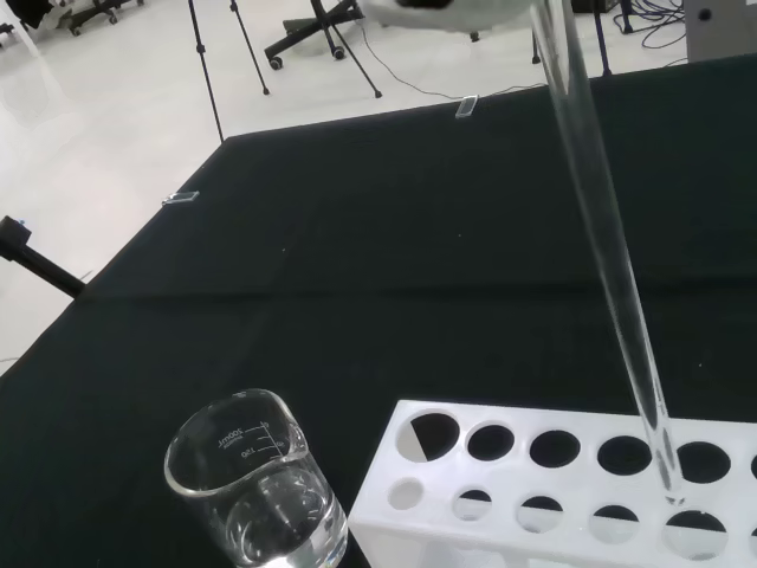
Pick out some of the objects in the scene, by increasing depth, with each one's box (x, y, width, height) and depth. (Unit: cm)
white test tube rack: [349, 401, 408, 167]; 30.5 cm
clear glass beaker: [164, 389, 184, 179]; 41.5 cm

